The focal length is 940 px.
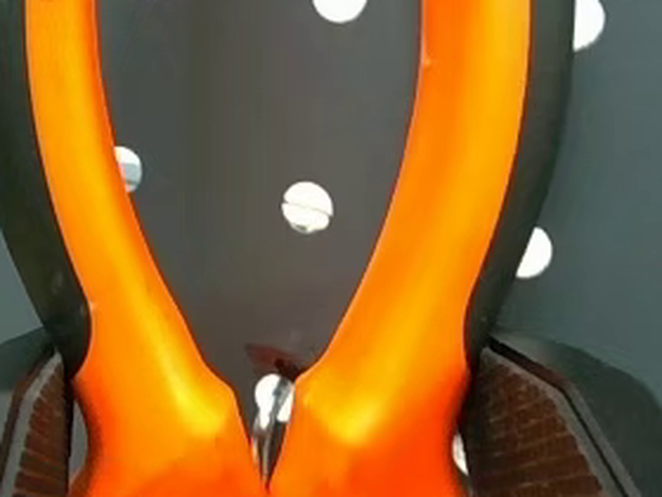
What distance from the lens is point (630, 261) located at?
10.8cm

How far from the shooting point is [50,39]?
0.078m

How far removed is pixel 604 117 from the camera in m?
0.106

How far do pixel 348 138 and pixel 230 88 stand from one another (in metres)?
0.016

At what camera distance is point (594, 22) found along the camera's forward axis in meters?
0.105

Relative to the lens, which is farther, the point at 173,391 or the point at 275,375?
the point at 275,375

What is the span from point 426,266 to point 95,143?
0.106 ft

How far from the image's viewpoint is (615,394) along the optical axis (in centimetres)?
8.1

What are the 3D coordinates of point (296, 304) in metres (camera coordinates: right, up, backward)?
(-0.005, -0.007, -0.118)

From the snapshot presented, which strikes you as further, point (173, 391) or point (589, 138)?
point (589, 138)

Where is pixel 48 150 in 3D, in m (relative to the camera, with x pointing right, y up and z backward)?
(-0.025, 0.009, -0.080)

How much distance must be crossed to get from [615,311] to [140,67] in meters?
0.064

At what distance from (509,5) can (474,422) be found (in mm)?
40

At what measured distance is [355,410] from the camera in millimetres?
89

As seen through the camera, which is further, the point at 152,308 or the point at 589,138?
the point at 589,138

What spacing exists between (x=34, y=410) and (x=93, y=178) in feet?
0.070

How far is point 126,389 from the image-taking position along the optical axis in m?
0.086

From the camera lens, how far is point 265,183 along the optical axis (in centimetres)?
11.7

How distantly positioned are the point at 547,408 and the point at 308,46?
0.053 m

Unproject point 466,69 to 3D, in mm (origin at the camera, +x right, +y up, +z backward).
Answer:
(12, 16, -86)

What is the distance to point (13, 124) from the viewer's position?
79 mm
